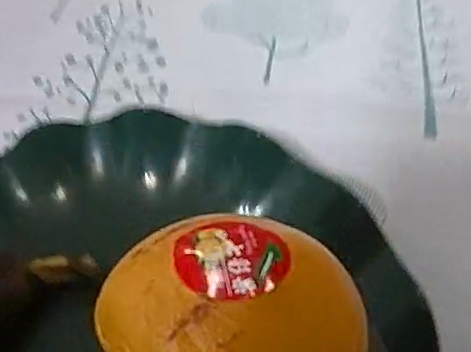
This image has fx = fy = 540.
Query: If you resized a life-size image of the large orange at pixel column 236, row 323 to match the actual dimensions of the red sticker at pixel column 231, row 260, would you be enlarging it?
Result: No.
Query: With y measured upward from the image's bottom edge, which of the red sticker at pixel column 231, row 260 or the large orange at pixel column 236, row 323 comes first when sorting by y descending?
Result: The red sticker.
